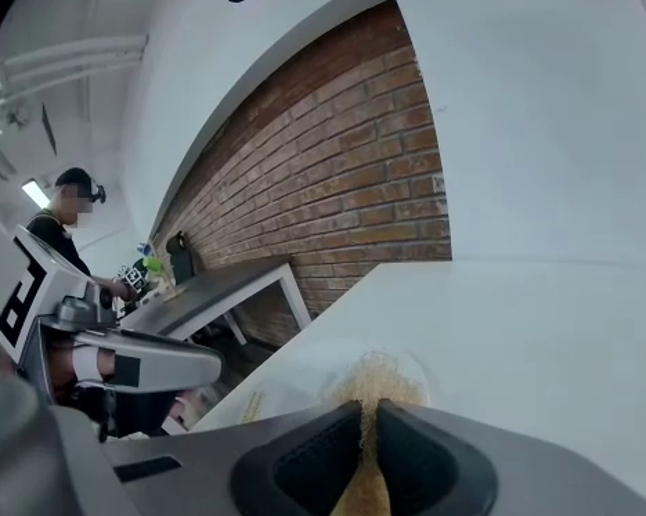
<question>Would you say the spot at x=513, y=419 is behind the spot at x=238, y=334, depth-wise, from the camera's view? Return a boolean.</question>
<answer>false</answer>
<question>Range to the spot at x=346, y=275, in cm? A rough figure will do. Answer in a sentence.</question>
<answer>That's 78 cm.</answer>
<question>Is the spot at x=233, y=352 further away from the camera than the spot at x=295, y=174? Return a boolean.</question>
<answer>true</answer>
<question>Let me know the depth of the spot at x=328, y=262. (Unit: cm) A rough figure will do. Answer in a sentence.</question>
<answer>The camera is 82 cm from the spot at x=328, y=262.</answer>
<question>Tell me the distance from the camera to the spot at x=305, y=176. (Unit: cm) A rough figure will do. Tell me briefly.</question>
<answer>Somewhere near 75 cm.</answer>
